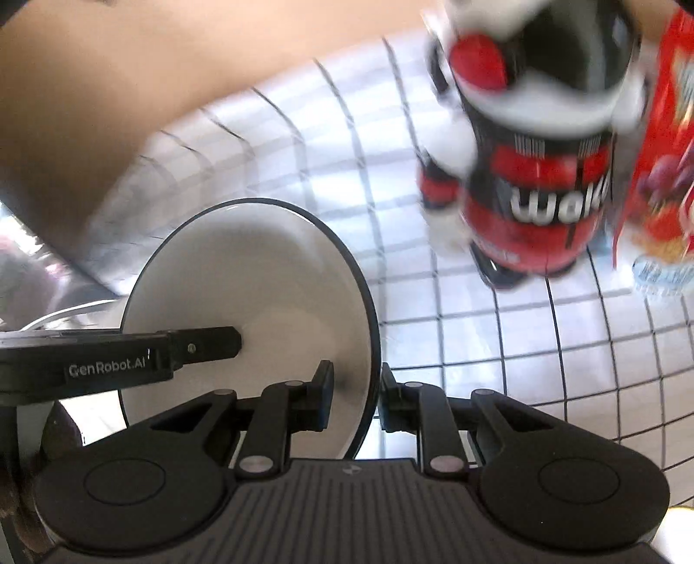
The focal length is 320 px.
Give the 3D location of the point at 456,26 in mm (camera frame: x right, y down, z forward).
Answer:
(35, -89, 78)

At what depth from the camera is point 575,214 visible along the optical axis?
0.134 metres

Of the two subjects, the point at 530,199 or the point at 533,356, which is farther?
the point at 533,356

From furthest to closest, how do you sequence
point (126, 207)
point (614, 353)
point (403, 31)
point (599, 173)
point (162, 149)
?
point (126, 207)
point (162, 149)
point (614, 353)
point (403, 31)
point (599, 173)

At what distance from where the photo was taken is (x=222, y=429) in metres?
0.070

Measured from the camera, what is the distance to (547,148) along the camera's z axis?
110 mm

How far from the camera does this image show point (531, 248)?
6.49 inches

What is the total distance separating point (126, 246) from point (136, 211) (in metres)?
0.065

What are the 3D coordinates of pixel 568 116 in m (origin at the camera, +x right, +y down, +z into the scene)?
(0.082, -0.066, 0.089)

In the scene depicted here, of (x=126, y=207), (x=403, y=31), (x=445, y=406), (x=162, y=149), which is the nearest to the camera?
(x=445, y=406)

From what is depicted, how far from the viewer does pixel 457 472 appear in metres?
0.052

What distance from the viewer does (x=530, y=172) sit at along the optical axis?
12.5cm

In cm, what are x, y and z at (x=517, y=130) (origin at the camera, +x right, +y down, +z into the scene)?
(6.9, -6.7, 11.1)

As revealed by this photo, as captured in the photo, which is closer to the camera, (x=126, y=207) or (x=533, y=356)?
(x=533, y=356)

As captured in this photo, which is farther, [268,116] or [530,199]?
[268,116]

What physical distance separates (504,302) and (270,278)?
19.1 cm

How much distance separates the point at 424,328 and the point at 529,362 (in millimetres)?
91

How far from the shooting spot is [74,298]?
0.297 m

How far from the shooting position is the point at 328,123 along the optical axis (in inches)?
9.71

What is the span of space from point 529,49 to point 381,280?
23.4 cm

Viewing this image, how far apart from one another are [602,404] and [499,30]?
250 millimetres

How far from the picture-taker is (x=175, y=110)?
8.58 inches

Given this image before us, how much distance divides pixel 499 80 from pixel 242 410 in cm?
13.0
